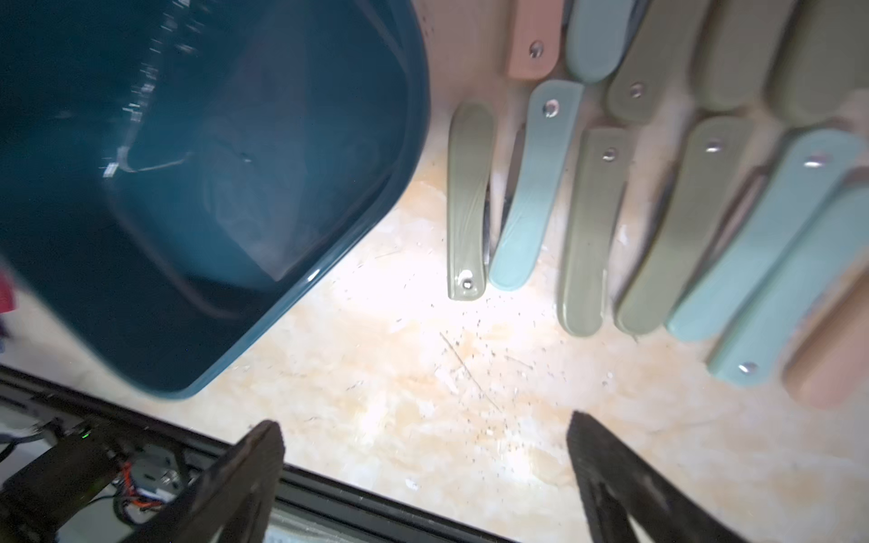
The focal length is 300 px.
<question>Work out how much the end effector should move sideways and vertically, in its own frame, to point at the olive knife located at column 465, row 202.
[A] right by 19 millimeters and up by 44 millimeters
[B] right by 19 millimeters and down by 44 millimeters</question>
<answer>[A] right by 19 millimeters and up by 44 millimeters</answer>
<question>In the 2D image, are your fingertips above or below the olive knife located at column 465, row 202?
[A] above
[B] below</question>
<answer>[B] below</answer>
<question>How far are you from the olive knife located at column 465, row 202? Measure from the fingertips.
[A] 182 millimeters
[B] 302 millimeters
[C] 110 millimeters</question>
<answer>[C] 110 millimeters</answer>
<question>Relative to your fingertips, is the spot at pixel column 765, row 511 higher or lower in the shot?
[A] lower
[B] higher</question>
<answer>[A] lower</answer>
